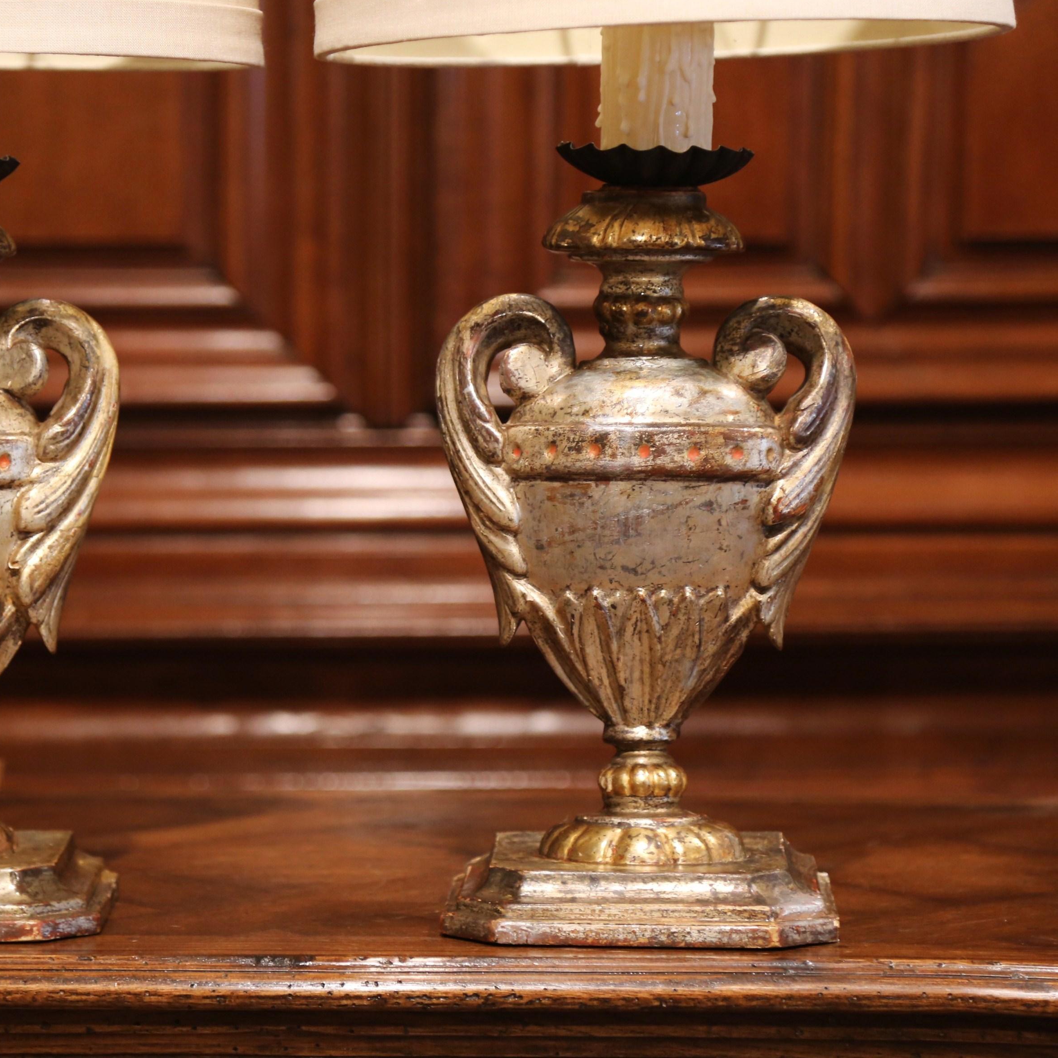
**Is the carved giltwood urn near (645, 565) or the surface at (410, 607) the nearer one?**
Going with the carved giltwood urn near (645, 565).

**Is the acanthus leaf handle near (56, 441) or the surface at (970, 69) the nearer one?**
Going with the acanthus leaf handle near (56, 441).

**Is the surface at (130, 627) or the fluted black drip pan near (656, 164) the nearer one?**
Going with the fluted black drip pan near (656, 164).

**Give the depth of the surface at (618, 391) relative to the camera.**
Roughly 102.5 cm from the viewpoint.

